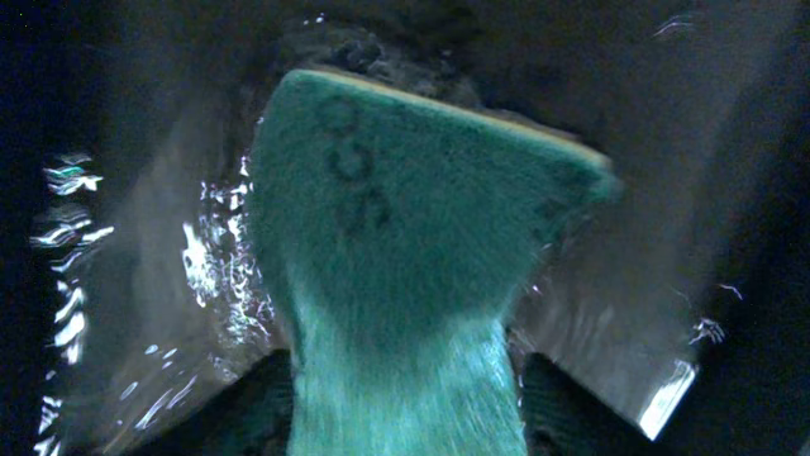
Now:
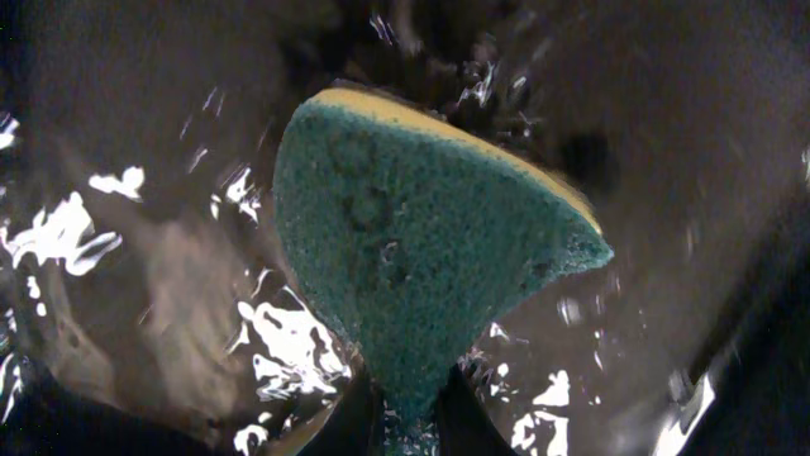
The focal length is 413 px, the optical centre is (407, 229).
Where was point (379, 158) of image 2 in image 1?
moved
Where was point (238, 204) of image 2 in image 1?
moved
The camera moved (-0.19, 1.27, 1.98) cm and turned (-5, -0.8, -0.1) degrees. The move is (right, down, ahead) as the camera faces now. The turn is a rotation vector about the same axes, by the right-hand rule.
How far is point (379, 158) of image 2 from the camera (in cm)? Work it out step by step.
In image 1: it moved, so can't triangulate
Estimated depth ≈ 7.1 cm
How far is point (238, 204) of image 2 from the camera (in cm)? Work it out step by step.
In image 1: it moved, so can't triangulate
Estimated depth ≈ 8.9 cm
